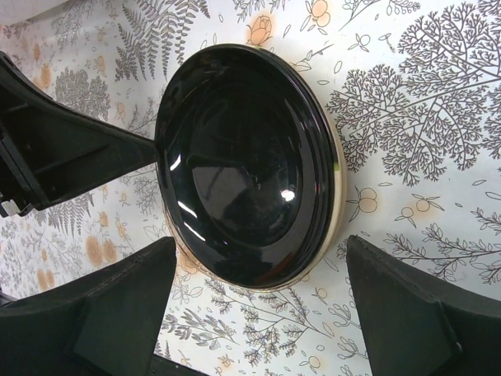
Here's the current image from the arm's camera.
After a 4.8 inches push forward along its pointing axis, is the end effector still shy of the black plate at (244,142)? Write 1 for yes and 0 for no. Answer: 0
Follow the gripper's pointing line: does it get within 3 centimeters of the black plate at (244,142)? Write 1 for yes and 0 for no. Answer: 1
